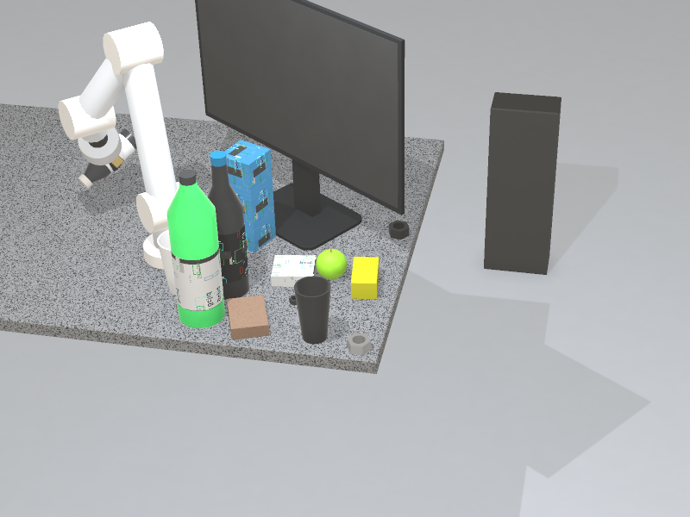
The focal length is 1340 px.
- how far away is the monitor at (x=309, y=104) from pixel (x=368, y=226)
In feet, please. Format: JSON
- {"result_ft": 1.0}
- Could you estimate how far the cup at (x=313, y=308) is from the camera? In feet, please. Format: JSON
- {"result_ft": 7.9}
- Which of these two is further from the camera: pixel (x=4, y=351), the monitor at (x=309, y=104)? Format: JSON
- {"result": "pixel (x=4, y=351)"}
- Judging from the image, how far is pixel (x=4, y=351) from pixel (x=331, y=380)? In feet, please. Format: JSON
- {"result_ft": 3.2}
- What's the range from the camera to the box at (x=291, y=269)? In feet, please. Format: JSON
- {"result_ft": 8.6}
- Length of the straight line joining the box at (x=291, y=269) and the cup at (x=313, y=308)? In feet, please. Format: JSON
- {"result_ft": 0.7}
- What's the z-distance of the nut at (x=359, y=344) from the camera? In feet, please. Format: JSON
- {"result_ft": 7.9}
